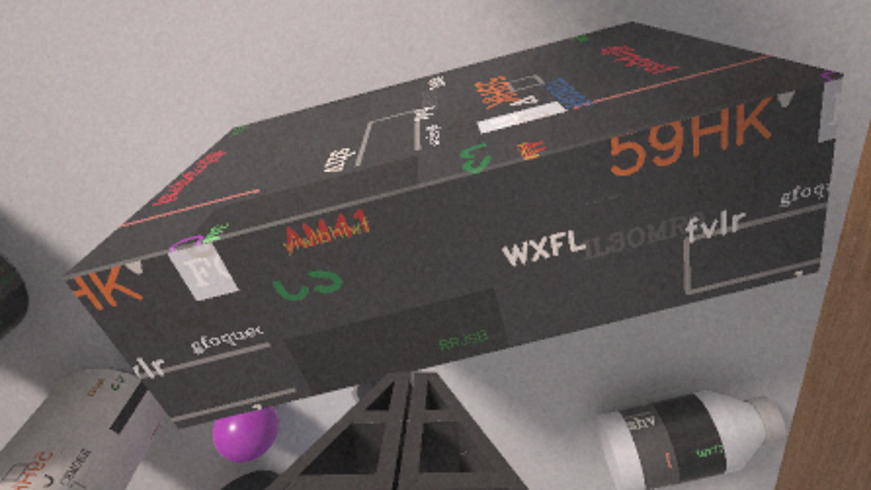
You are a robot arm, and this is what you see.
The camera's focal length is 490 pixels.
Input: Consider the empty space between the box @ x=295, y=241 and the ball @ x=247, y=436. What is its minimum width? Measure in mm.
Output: 122
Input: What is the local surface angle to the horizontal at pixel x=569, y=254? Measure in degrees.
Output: 0
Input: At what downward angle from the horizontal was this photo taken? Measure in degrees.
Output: 60
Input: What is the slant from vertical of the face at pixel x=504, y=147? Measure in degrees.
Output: 0
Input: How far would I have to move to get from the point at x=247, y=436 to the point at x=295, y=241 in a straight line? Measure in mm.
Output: 233
